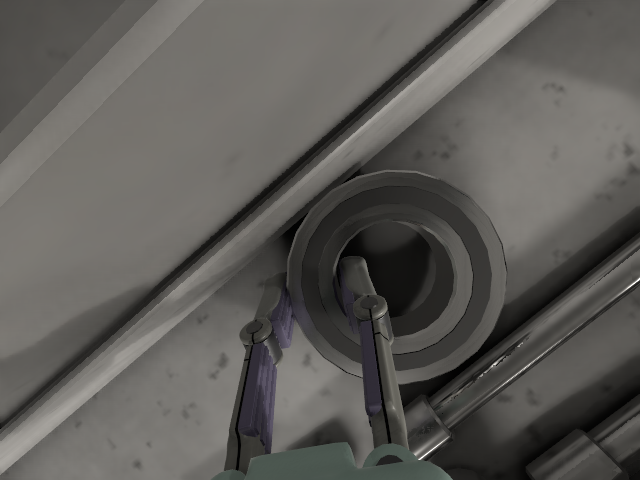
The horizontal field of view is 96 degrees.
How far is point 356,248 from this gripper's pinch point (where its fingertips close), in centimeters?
4.0

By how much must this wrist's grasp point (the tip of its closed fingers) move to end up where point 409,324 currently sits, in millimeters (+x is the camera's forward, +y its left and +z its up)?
(3, -42, -13)

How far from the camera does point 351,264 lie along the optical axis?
5.03 inches

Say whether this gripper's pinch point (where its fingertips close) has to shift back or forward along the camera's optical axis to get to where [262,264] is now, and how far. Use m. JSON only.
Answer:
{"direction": "forward", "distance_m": 0.032}

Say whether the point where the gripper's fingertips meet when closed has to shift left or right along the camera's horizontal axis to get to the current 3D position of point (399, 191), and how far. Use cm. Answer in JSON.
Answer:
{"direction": "right", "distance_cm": 3.3}

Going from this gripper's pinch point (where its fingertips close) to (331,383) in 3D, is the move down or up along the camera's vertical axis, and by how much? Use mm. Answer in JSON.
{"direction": "down", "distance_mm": 54}

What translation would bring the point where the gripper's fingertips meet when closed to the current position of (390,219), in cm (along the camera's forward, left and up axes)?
(-0.9, -3.0, 3.4)

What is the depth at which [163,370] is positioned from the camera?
16.9 centimetres

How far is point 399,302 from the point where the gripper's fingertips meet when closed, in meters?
0.052

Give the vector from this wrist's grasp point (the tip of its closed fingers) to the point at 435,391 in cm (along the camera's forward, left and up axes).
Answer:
(2.8, -6.3, -5.6)

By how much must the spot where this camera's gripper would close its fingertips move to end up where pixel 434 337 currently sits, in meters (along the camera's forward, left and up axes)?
(-0.008, -0.048, -0.015)

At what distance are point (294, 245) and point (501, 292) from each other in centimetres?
8.5

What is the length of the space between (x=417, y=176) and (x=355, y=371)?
85 mm

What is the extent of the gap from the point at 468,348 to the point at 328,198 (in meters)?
0.084

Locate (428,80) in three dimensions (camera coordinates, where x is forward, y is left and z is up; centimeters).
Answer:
(8.5, -3.2, 4.7)

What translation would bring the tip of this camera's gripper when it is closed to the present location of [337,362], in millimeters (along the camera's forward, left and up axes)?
(-4, -9, -27)

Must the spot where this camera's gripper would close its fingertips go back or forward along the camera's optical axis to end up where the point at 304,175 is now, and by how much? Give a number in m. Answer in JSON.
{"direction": "back", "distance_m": 0.043}

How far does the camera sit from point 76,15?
4.04 inches

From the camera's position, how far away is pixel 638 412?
135 mm

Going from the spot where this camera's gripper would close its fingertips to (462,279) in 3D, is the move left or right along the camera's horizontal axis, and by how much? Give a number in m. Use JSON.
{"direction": "right", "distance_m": 0.059}
